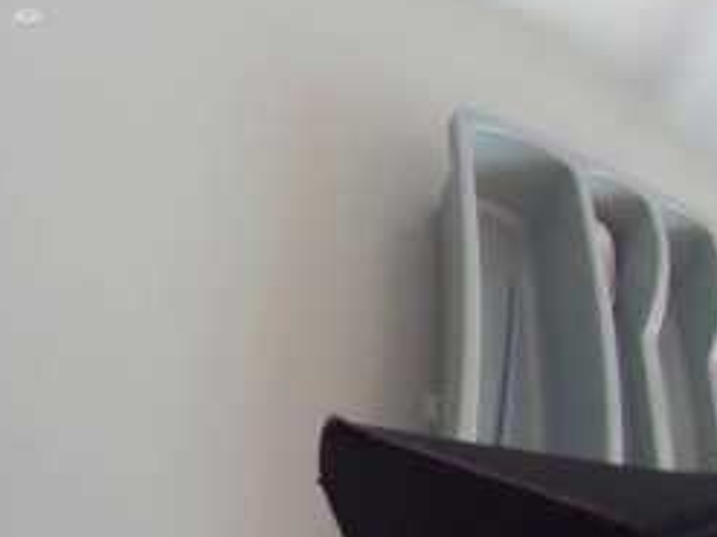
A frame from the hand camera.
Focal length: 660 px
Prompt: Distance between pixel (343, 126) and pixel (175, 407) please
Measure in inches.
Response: Somewhere around 9.2 inches.

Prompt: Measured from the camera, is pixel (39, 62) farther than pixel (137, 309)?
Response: yes

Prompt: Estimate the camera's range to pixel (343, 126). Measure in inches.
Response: I'd say 17.1 inches.

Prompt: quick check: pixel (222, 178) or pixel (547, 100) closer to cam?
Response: Pixel (222, 178).

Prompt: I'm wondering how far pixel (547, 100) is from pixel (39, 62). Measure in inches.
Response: It's about 16.6 inches.

